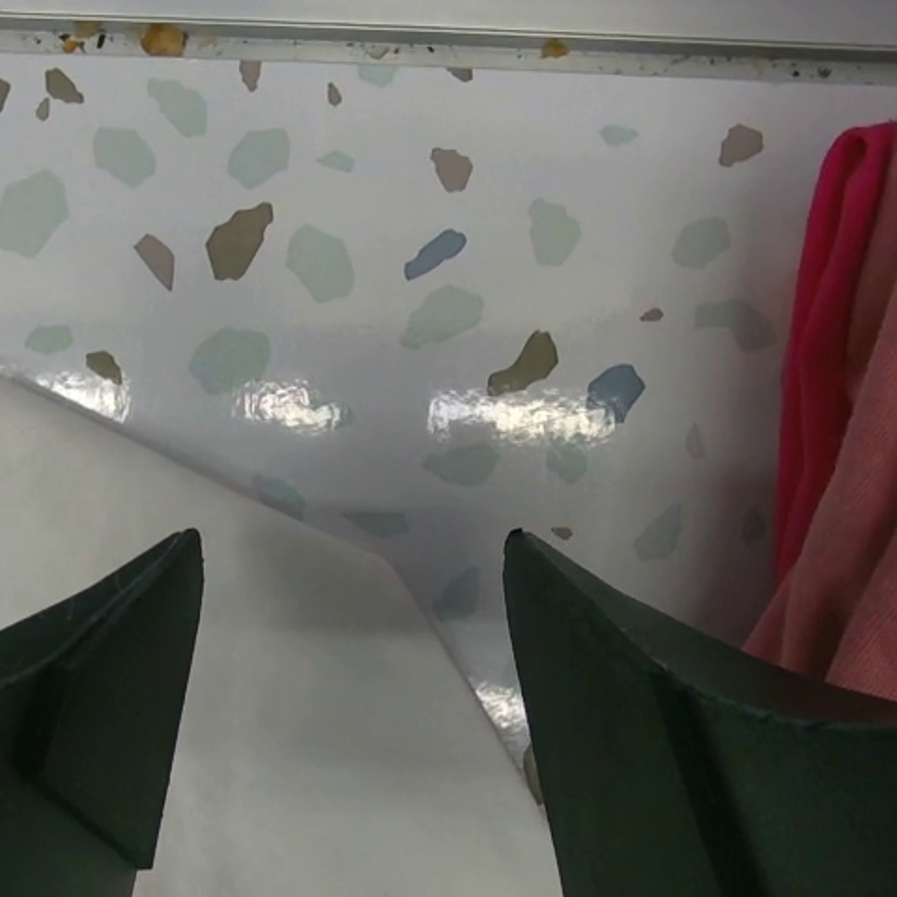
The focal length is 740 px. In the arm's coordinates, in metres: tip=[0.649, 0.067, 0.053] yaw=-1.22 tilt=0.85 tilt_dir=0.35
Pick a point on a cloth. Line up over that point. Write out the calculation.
Cloth: pixel (344, 767)
Where the gripper would land: (351, 531)
Error right in the picture: about -0.002 m
Error up in the picture: about -0.060 m
Picture right, in the arm's axes = (cos(yaw), sin(yaw)) = (cos(-1.22), sin(-1.22)) = (0.344, -0.939)
Picture up, in the arm's axes = (-sin(yaw), cos(yaw)) = (0.939, 0.344)
Move = error right * picture right + error up * picture up = -0.002 * (0.344, -0.939) + (-0.060) * (0.939, 0.344) = (-0.057, -0.019) m
Goal = tip + move = (0.649, 0.067) + (-0.057, -0.019) = (0.592, 0.048) m
Distance to move = sqrt((-0.057)^2 + (-0.019)^2) = 0.060 m
Lined up to begin with (within 0.02 m)? 0.060 >= 0.02, so no
